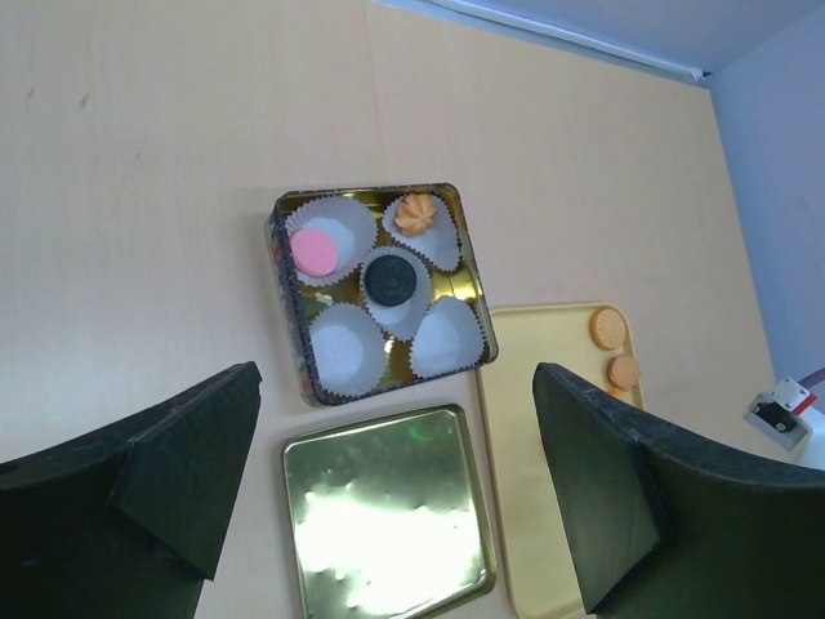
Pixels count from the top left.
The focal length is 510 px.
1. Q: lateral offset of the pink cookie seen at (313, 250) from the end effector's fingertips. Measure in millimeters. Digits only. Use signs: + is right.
-79
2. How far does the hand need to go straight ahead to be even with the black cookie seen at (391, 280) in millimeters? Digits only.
223
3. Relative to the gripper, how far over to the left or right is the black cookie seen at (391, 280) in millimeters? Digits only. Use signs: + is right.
-15
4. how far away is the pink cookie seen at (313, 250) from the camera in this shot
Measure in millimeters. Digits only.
422
